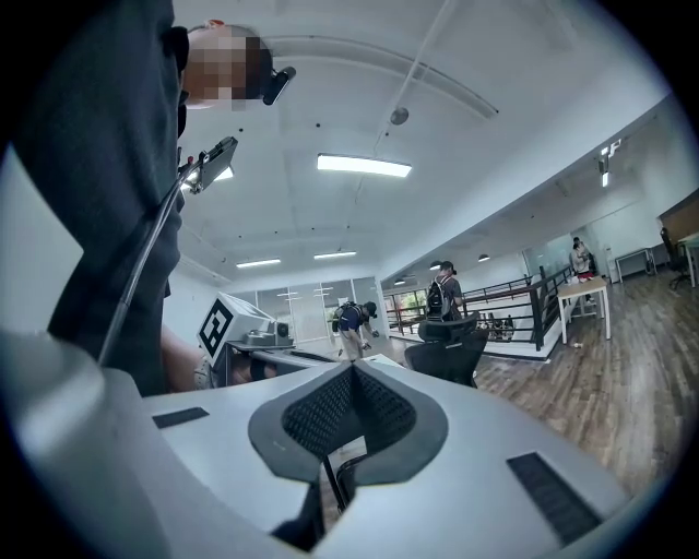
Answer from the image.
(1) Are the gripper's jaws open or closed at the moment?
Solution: Slightly open.
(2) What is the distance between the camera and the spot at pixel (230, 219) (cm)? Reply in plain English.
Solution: Roughly 317 cm.
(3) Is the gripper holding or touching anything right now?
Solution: No, nothing.
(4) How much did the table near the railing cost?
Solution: I can't tell the table's price from a photo.
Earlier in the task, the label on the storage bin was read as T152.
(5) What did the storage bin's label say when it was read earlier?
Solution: T152
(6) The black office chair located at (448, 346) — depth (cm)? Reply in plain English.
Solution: About 78 cm from the camera.
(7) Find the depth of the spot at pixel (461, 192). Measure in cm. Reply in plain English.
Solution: About 240 cm.
